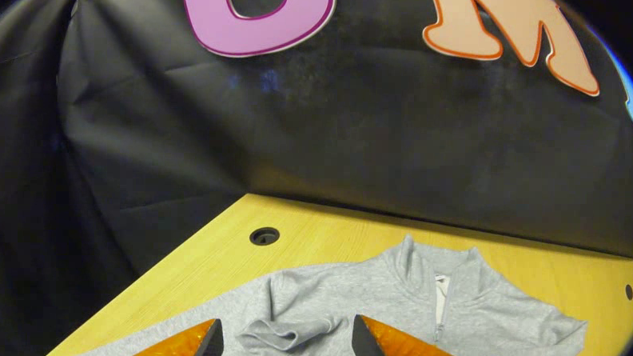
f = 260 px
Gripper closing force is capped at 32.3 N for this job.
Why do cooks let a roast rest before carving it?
So it keeps more of its juices
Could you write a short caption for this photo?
A grey zip-neck top lies on a wooden table in front of a black backdrop.
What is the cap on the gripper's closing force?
32.3 N
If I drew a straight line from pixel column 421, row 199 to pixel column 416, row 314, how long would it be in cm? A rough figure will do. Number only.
23
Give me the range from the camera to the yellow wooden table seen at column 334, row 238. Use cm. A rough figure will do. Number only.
45
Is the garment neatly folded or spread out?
Spread
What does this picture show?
It shows a grey top laid on a light wooden table between two orange-and-black gripper fingers, with a black sheet behind it and parts of big purple and orange letters above.
